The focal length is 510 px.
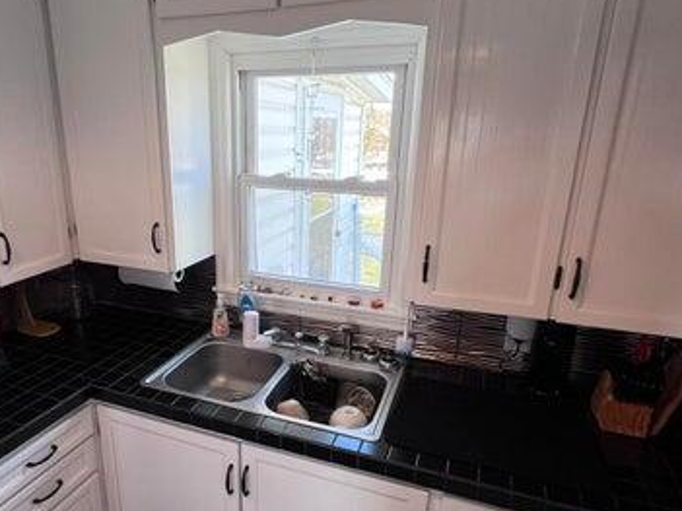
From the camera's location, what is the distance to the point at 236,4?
58.5 inches

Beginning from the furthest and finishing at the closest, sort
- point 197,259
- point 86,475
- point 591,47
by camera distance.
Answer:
point 197,259
point 86,475
point 591,47

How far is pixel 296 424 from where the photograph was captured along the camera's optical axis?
145cm

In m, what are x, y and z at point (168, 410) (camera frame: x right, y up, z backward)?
(-0.54, -0.49, -1.49)

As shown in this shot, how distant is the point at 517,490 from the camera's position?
1272mm

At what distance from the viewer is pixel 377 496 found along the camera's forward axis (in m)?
1.39

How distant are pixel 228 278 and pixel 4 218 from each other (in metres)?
0.86

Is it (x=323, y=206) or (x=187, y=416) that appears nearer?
(x=187, y=416)

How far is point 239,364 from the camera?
1968 millimetres

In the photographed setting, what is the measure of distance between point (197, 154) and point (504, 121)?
1053 millimetres

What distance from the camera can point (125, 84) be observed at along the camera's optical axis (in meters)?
1.65

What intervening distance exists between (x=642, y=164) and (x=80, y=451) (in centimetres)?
182

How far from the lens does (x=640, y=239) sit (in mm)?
1386

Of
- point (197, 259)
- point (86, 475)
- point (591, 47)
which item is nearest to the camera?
point (591, 47)

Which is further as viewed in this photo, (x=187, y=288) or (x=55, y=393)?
(x=187, y=288)

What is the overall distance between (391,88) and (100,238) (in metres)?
1.19

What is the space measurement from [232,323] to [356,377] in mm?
583

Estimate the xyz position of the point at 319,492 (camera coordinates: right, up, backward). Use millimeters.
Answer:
(-71, -687, -1435)

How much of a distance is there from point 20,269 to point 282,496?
1178 mm

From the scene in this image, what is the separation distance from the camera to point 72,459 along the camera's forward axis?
154 centimetres

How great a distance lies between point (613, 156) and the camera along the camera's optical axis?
1354mm

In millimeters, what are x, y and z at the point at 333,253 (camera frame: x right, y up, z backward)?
(-48, 0, -2004)

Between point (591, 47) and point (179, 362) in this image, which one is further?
point (179, 362)
